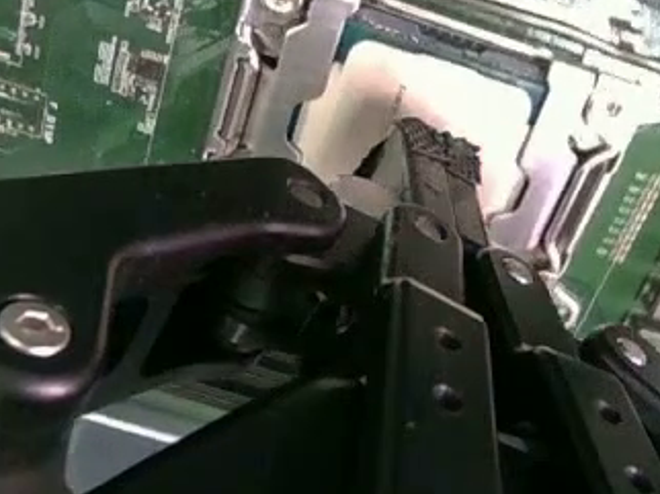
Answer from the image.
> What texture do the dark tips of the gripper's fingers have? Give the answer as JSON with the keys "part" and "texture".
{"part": "gripper fingertips", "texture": "rough and bumpy"}
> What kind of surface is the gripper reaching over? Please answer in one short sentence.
It is reaching over a green printed circuit board.
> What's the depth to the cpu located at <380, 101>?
162 millimeters or so.
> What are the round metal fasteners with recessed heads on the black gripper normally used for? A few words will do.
Holding parts together
